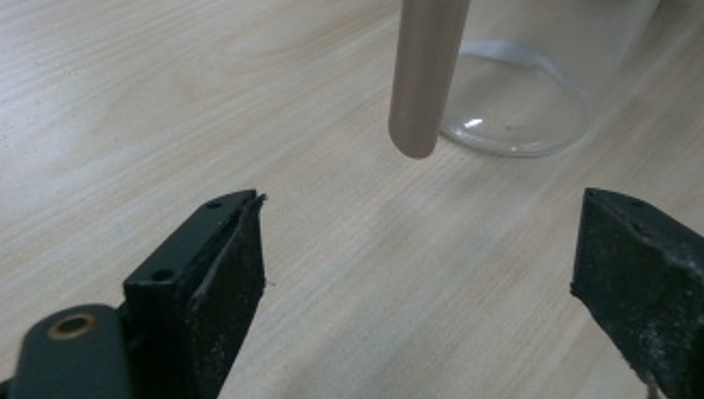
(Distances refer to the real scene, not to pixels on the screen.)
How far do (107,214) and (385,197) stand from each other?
9.5 cm

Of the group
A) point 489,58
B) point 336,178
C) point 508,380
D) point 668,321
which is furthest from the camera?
point 336,178

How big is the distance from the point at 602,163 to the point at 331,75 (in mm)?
119

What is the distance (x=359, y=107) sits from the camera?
7.63 inches

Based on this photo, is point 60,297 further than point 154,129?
No

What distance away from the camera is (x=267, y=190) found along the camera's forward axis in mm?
168

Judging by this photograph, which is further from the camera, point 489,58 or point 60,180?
point 60,180

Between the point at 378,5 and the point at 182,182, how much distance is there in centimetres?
14.3

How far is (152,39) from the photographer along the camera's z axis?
224mm

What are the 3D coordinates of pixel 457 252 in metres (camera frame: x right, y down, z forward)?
(0.035, 0.017, 0.151)

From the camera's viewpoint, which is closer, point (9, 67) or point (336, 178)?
point (336, 178)

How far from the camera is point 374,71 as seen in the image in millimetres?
209

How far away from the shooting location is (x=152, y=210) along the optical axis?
0.163 m

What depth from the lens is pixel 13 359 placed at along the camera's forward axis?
0.438ft

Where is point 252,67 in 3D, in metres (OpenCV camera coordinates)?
(-0.045, -0.060, 0.211)

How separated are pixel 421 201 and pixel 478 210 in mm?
20

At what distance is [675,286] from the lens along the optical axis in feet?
0.216

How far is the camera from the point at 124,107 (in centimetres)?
19.5

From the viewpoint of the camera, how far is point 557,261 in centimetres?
14.9

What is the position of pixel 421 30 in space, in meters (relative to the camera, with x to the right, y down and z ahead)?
(0.018, -0.043, 0.116)

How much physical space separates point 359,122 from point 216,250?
119 mm

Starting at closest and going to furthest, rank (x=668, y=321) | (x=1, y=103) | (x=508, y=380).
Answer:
(x=668, y=321), (x=508, y=380), (x=1, y=103)

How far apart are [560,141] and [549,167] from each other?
1.1cm
